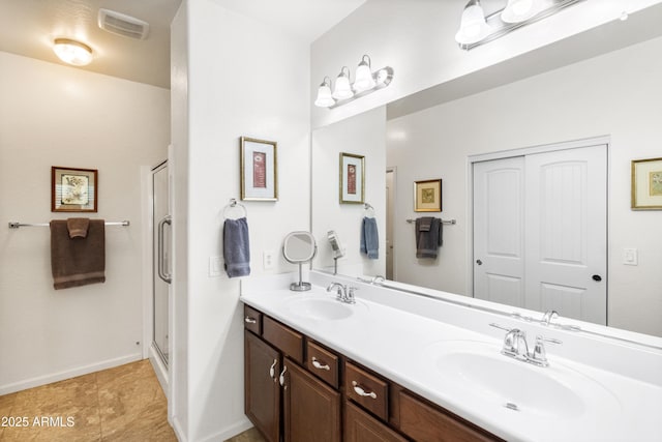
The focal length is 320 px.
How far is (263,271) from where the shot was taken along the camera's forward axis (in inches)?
81.9

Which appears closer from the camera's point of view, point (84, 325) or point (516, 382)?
point (516, 382)

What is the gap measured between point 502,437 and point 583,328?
61 cm

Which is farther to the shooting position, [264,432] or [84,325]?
[84,325]

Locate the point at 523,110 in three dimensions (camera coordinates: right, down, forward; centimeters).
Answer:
(74, -42, 122)

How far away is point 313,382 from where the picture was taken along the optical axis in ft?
4.45

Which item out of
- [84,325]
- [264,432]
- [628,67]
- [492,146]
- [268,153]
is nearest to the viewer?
[628,67]

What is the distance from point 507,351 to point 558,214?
51 centimetres

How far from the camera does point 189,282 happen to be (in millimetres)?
1795

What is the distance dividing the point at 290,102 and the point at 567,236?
5.86 ft

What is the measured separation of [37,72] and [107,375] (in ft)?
8.22

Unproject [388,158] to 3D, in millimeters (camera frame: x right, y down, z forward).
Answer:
(315, -341, 1742)

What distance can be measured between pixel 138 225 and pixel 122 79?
1.31 m

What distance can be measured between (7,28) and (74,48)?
348 millimetres

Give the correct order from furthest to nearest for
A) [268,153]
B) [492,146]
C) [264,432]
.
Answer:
[268,153] > [264,432] > [492,146]

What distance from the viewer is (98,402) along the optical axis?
230cm

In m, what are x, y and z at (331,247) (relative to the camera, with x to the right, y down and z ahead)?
(0.00, 0.19, 2.19)

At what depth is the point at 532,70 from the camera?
3.89ft

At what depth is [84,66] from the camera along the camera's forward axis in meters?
2.62

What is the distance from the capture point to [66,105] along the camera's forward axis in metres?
2.61

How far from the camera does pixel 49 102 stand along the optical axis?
2.54 meters

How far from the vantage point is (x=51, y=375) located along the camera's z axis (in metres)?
2.55

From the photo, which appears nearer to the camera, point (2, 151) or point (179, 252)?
point (179, 252)
